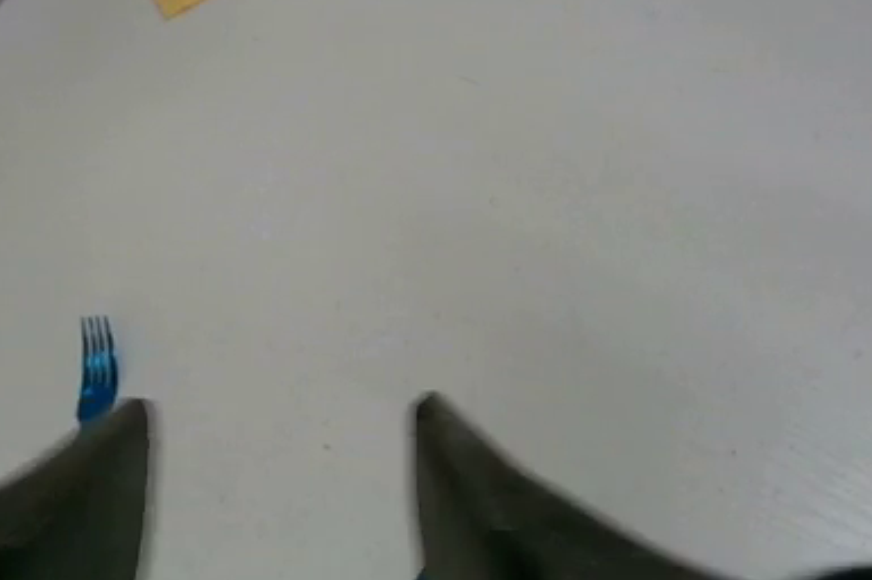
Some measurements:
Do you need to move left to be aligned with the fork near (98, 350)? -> Yes.
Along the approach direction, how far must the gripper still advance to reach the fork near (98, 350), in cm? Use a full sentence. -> The gripper's remaining advance to be level with the fork near (98, 350) is 21.3 centimeters.
